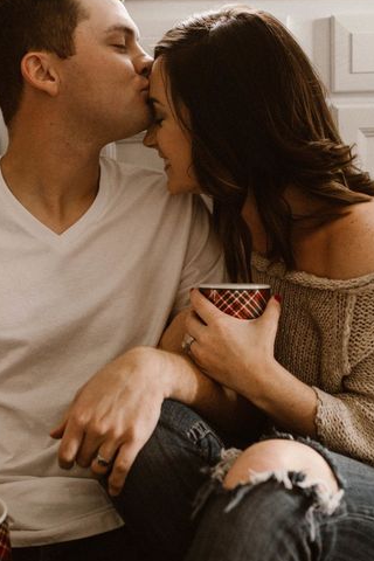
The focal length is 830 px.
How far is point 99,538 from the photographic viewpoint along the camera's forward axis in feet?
3.57

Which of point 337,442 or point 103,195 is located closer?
point 337,442

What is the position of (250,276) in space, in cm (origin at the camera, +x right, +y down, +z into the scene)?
(9, -1, 122)

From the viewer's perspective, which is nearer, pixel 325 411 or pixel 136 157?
pixel 325 411

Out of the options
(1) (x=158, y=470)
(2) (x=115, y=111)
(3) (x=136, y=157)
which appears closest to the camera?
(1) (x=158, y=470)

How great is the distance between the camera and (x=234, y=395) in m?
1.13

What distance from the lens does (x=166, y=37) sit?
3.77 feet

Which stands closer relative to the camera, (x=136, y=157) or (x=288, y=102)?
(x=288, y=102)

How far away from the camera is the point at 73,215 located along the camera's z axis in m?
1.20

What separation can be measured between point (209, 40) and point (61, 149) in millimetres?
259

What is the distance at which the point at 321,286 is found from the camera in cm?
107

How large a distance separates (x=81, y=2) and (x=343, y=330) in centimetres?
58

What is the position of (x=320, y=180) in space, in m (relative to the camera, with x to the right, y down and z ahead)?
(0.17, -0.13, 1.10)

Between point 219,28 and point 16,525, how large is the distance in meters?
0.70

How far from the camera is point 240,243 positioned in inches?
47.9

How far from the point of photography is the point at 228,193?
1.14m

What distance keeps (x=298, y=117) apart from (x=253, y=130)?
2.4 inches

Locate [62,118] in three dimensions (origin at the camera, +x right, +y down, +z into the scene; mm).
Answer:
(-176, -229, 1169)

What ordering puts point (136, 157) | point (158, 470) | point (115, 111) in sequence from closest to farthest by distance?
point (158, 470)
point (115, 111)
point (136, 157)

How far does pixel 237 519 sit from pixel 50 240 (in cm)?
50

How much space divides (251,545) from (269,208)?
49 centimetres

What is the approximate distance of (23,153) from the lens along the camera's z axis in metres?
1.19

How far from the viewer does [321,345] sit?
1.08m
